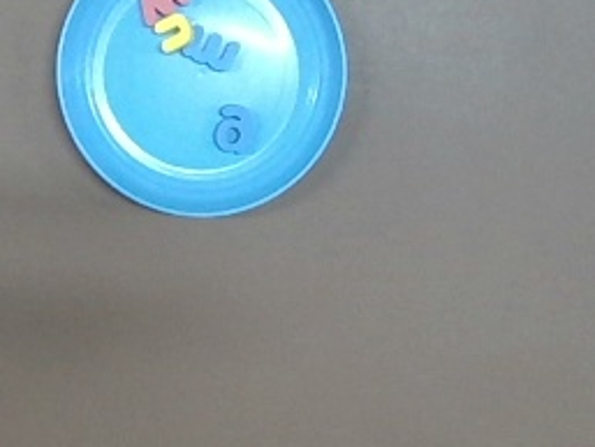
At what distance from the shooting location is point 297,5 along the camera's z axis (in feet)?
2.010

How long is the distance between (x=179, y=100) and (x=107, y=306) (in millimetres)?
159

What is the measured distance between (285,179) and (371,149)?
6.8 centimetres

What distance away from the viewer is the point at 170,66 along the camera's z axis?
61.9 centimetres

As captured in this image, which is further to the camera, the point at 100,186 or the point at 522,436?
the point at 522,436

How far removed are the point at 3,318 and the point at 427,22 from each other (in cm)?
37.1

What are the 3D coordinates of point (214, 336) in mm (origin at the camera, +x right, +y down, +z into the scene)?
(-62, 82, 659)

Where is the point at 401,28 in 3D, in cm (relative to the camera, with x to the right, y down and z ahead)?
(7.2, -13.7, 63.4)

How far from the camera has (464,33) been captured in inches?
25.15

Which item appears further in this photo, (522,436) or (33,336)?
(522,436)

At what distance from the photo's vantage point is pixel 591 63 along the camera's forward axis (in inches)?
25.64

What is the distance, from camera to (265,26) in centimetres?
62.1

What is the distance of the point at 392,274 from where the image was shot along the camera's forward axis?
0.664 meters

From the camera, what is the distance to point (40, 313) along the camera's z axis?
64.4cm

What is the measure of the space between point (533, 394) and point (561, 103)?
21.3 cm

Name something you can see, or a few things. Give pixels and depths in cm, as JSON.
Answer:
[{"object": "blue plate", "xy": [265, 26], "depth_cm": 62.1}]

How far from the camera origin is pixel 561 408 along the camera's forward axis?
2.275ft
